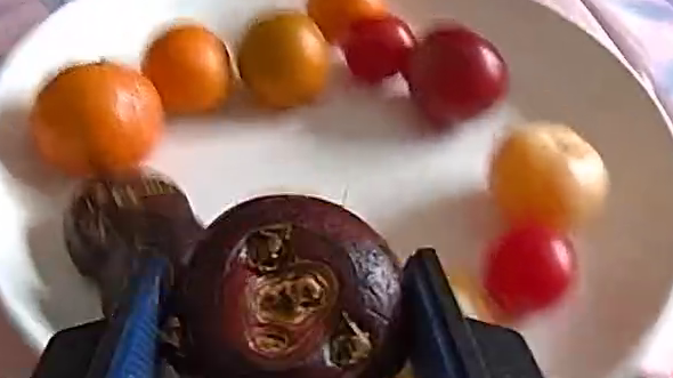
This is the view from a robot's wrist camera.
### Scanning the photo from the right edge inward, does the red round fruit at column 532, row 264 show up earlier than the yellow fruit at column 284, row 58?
yes

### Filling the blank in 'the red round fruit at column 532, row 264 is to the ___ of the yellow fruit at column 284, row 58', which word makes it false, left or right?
left

